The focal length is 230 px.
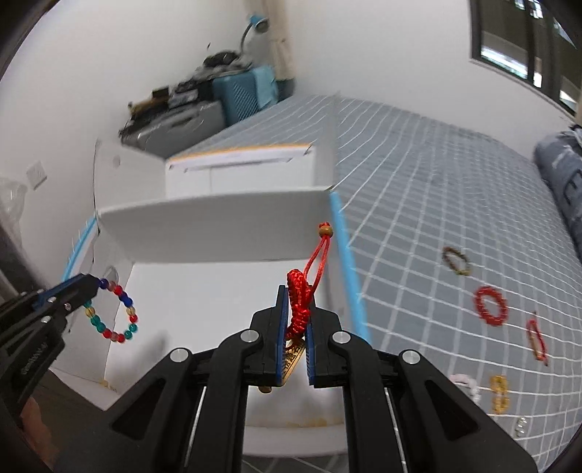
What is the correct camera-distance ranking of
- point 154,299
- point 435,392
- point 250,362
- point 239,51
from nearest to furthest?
point 435,392, point 250,362, point 154,299, point 239,51

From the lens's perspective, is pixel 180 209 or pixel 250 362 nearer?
pixel 250 362

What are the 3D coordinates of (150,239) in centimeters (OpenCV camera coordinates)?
(-20.0, 0.4, 27.7)

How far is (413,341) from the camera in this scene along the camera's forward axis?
222 millimetres

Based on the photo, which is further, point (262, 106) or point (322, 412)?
point (262, 106)

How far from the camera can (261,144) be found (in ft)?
2.336

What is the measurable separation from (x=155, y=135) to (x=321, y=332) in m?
0.876

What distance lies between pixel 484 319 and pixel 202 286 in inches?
16.20

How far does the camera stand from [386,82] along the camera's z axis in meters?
0.859

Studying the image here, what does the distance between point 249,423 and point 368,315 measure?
191mm

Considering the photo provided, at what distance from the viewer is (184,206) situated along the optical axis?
0.239 m

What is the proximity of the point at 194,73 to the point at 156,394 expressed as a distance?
1.228 m

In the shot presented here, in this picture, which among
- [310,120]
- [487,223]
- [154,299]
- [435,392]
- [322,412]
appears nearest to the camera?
[435,392]

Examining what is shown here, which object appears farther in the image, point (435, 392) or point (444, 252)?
point (444, 252)

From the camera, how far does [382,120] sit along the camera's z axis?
2.717 ft

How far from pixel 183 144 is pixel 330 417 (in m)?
0.949

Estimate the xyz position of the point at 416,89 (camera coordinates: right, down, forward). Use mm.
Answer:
(602, -719, 794)

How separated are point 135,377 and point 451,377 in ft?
1.279

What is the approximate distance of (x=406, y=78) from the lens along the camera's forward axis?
78.8 cm

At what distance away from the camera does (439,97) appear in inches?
29.60

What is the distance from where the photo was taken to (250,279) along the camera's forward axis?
29.8 centimetres

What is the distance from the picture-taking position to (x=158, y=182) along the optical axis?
1.396 ft

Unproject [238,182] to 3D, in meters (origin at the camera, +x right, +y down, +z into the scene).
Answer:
(-0.109, -0.112, 0.453)
